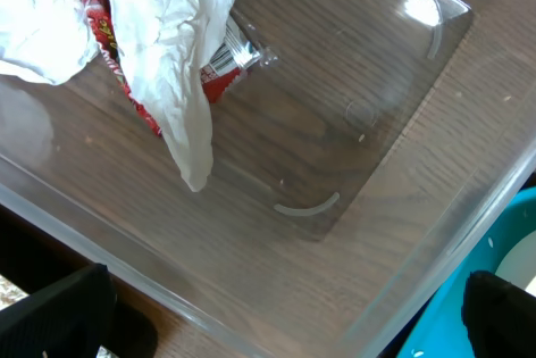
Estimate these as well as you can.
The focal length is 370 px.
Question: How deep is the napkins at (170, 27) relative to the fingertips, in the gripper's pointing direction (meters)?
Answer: 0.101 meters or so.

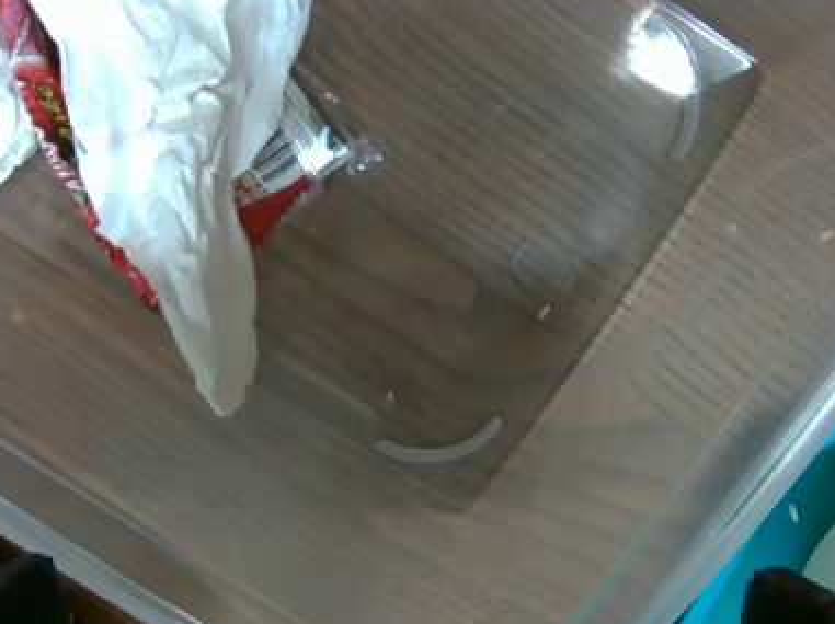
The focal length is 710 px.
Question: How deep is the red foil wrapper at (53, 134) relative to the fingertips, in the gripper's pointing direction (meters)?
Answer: 0.108 meters or so.

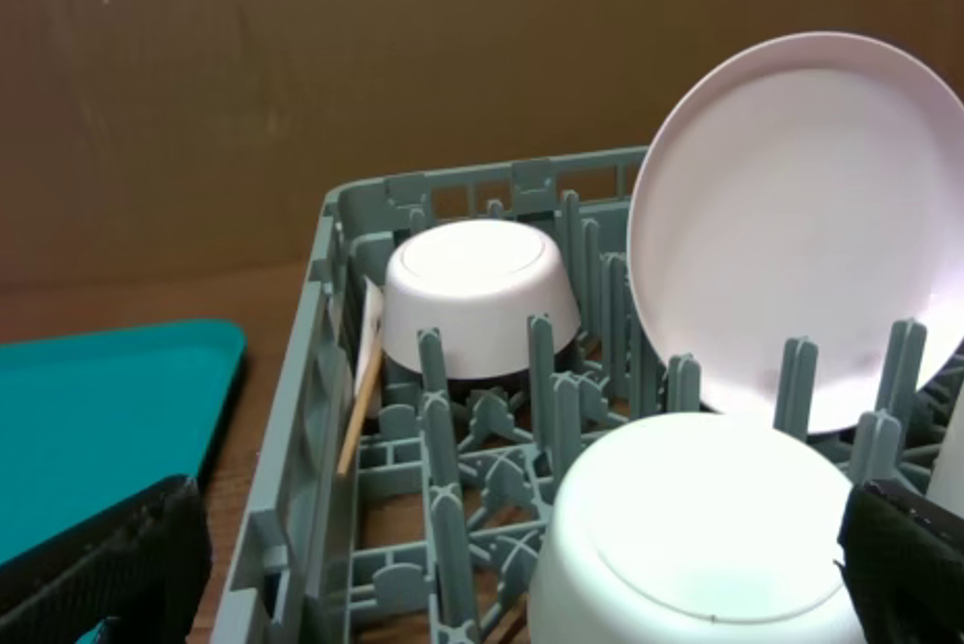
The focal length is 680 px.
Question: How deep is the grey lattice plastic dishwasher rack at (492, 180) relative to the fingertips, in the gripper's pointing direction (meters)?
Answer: 0.409 meters or so.

